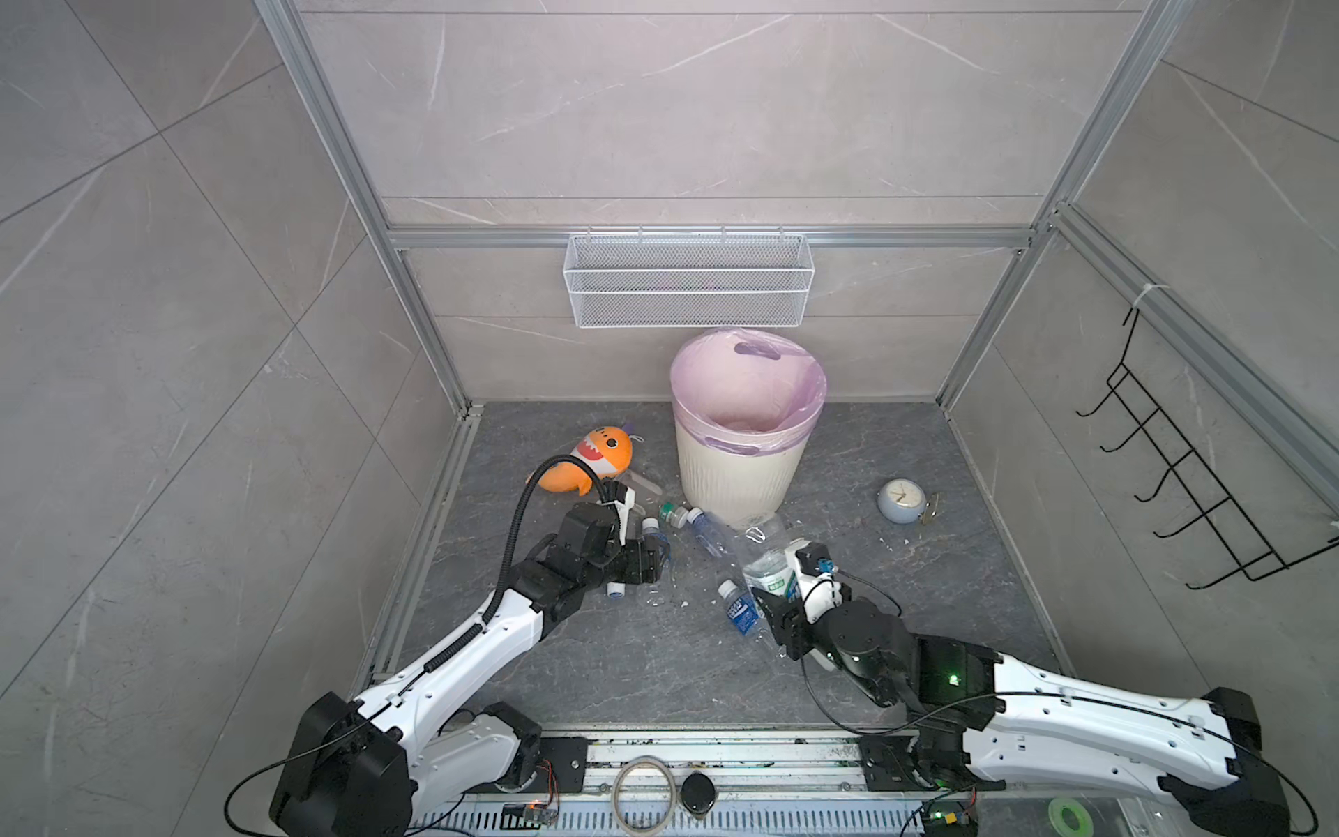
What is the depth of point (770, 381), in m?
0.993
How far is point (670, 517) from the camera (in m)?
0.979
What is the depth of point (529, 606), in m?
0.555
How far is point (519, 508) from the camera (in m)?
0.602
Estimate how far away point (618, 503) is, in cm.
73.4
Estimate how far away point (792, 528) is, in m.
1.019
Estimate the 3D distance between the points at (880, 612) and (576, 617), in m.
0.562
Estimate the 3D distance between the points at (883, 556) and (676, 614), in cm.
41.3
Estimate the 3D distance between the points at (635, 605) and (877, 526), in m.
0.503
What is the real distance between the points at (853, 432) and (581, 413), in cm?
63.9
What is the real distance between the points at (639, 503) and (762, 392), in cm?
32.9
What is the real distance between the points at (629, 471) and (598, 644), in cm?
33.2
